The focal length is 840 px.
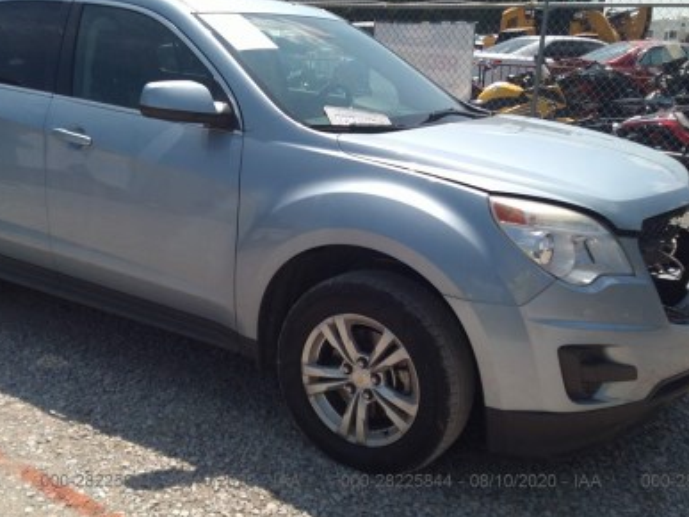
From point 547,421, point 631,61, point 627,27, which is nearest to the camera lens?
point 547,421

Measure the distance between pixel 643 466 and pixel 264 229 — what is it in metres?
1.82

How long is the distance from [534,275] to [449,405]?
550 millimetres

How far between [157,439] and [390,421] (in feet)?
3.32

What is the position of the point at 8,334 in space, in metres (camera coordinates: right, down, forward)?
(-1.84, 0.41, 4.53)

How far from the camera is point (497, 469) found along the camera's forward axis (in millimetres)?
3346

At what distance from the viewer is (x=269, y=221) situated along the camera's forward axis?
3297 millimetres

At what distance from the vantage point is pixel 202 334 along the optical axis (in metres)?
3.61

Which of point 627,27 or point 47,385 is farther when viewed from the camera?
point 627,27

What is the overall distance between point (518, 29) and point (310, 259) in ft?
76.8

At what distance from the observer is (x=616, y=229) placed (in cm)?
301

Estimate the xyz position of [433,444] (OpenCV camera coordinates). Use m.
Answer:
(0.32, 0.68, 3.04)

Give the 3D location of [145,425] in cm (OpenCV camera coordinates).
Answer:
(-86, 72, 360)

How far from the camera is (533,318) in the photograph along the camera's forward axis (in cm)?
285

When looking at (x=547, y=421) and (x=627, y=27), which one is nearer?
(x=547, y=421)

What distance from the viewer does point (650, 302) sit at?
3.00m

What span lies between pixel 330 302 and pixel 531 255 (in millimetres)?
766

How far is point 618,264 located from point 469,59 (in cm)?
671

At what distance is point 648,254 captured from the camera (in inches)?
126

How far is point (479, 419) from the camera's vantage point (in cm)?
333

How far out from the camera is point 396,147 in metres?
3.24

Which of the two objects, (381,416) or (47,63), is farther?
(47,63)

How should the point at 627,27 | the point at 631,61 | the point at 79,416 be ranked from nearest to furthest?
the point at 79,416 < the point at 631,61 < the point at 627,27
